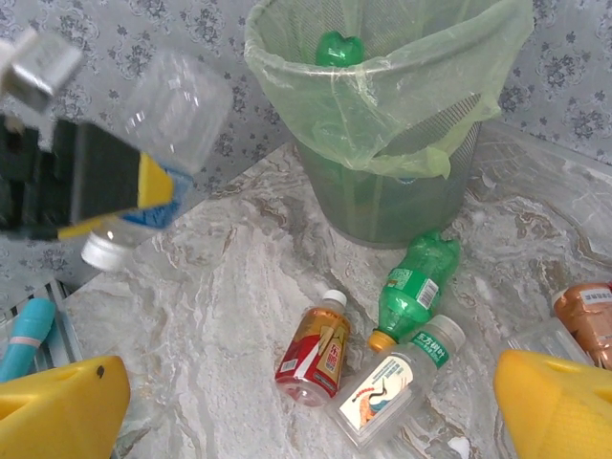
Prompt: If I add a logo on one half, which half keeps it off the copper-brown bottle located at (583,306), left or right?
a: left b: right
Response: a: left

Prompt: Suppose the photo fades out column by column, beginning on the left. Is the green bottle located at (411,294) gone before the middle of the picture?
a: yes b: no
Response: b: no

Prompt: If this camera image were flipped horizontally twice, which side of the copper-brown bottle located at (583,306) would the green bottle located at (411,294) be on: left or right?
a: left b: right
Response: a: left

